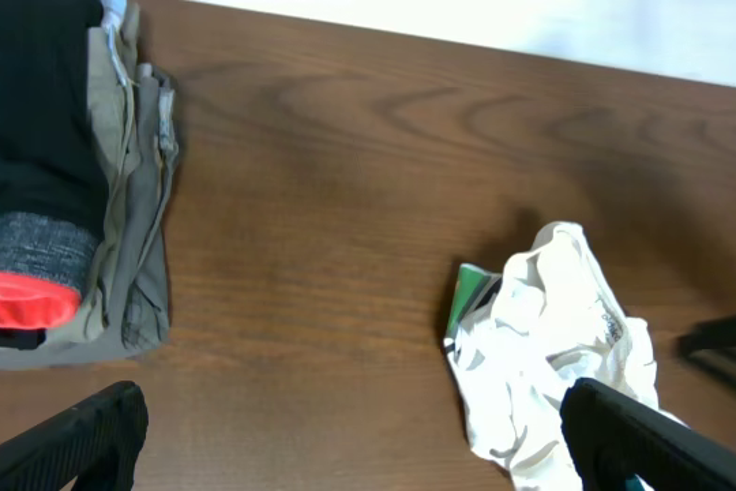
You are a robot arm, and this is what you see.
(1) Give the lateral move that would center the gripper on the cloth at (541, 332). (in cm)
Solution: right 15.1 centimeters
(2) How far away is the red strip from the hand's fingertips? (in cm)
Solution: approximately 26.1 centimeters
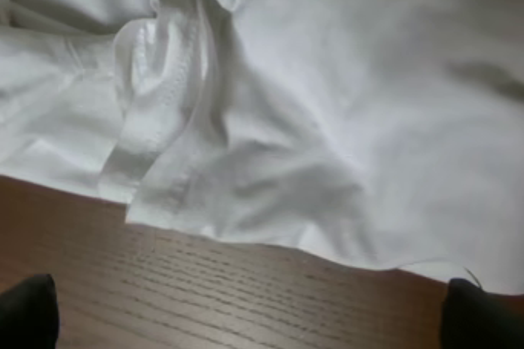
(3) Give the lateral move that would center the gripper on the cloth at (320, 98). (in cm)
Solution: right 3.0 centimeters
